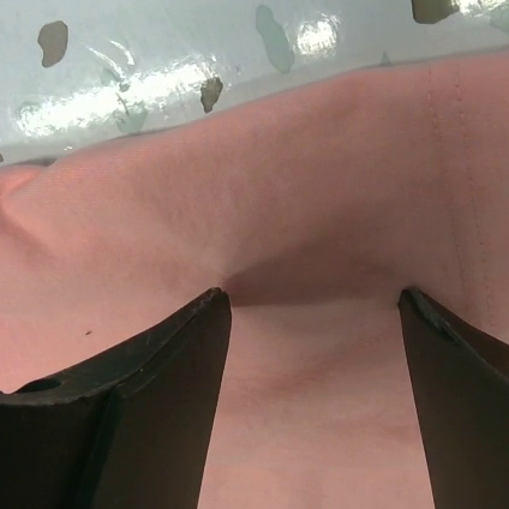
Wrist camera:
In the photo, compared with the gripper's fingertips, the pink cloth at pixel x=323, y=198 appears higher.
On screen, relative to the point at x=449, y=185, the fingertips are lower.
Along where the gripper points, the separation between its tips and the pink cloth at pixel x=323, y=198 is 17 mm.
